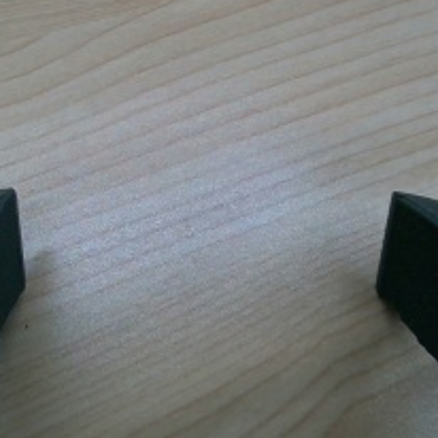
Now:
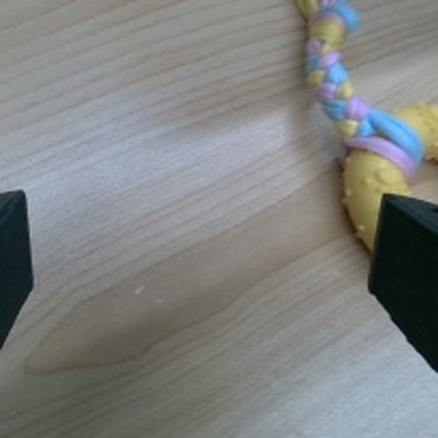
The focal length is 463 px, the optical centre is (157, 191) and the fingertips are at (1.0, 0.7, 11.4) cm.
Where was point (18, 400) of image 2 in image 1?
out of view
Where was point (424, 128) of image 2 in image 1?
out of view
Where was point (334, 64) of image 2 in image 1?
out of view
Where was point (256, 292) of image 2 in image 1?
out of view
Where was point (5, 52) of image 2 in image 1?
[210, 47]
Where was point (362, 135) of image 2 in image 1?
out of view
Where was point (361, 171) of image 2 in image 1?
out of view
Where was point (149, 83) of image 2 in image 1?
[404, 92]
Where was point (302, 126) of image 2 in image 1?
out of view
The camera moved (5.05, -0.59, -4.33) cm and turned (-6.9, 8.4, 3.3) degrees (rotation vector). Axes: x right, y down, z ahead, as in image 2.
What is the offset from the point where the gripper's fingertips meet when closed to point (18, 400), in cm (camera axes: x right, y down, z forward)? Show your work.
Match in image 1: out of view, so can't triangulate
Depth ≈ 13.0 cm
Right of the camera = (x − centre x) × depth / focal length = (18 − 157) × 13.0 / 463 = -3.9 cm
Down from the camera = (y − centre y) × depth / focal length = (400 − 191) × 13.0 / 463 = 5.9 cm
Offset = (right, down, depth) − fingertips = (-3.9, 5.9, 13.0) − (1.0, 0.7, 11.4) = (-4.9, 5.2, 1.6) cm
Would closing now pinch that exact spot? no
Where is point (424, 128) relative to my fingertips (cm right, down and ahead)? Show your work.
Match in image 1: out of view, so can't triangulate
Depth ≈ 15.7 cm
Right of the camera = (x − centre x) × depth / focal length = (424 − 157) × 15.7 / 463 = 9.1 cm
Down from the camera = (y − centre y) × depth / focal length = (128 − 191) × 15.7 / 463 = -2.1 cm
Offset = (right, down, depth) − fingertips = (9.1, -2.1, 15.7) − (1.0, 0.7, 11.4) = (8.1, -2.8, 4.3) cm
Would closing now pinch that exact spot? no
